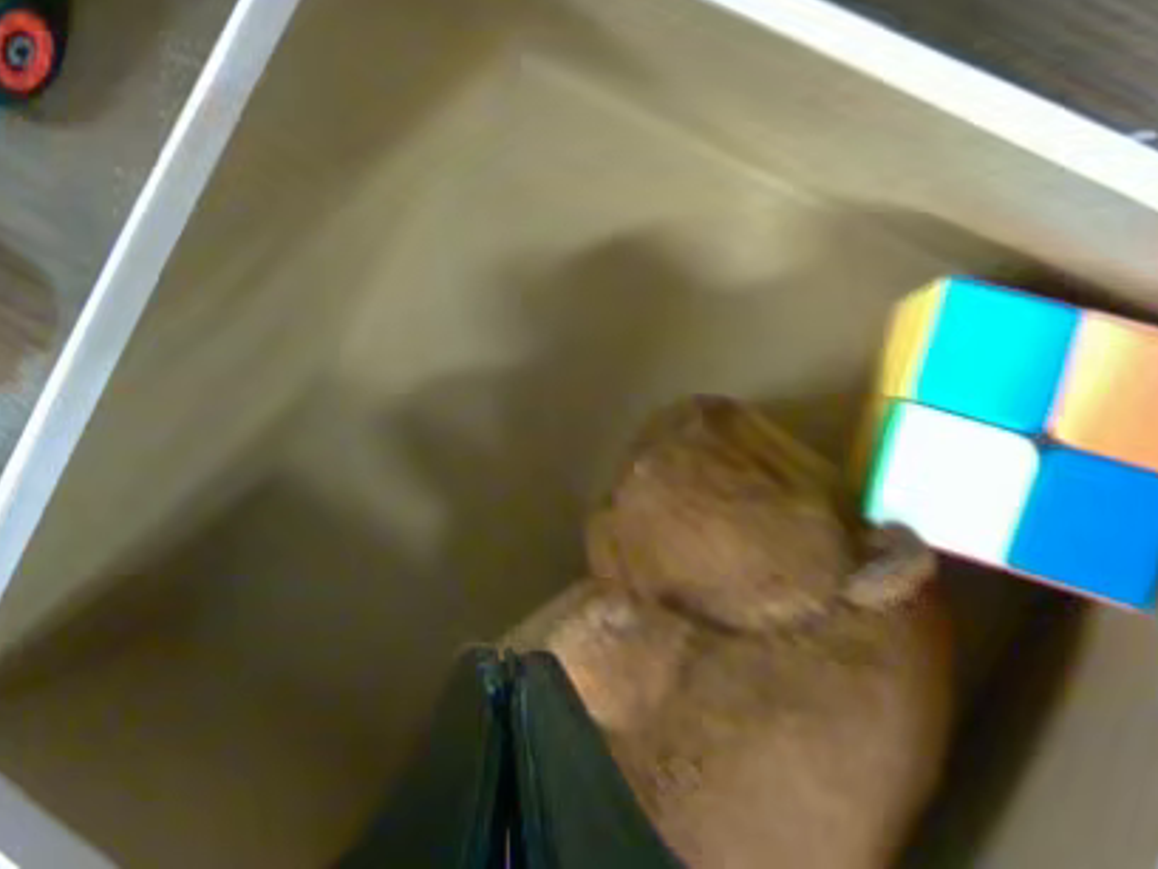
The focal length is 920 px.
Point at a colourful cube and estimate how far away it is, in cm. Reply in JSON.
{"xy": [1046, 406], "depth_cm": 16.7}
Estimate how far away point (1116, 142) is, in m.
0.126
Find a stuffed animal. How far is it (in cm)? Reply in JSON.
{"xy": [743, 638], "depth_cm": 16.1}
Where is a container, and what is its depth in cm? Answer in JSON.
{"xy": [567, 179], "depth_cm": 24.2}
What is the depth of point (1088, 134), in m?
0.126
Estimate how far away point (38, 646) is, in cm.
19.0
